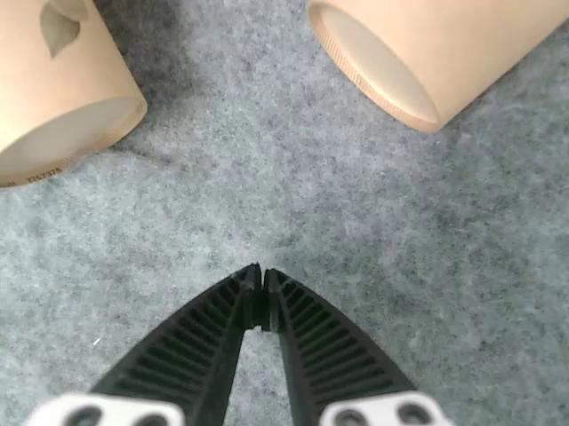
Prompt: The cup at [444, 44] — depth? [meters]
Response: 0.090m

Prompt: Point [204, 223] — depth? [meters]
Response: 0.138m

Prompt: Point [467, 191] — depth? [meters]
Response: 0.133m

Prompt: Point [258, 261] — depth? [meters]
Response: 0.135m

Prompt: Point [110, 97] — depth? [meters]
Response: 0.114m

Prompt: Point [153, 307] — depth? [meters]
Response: 0.136m

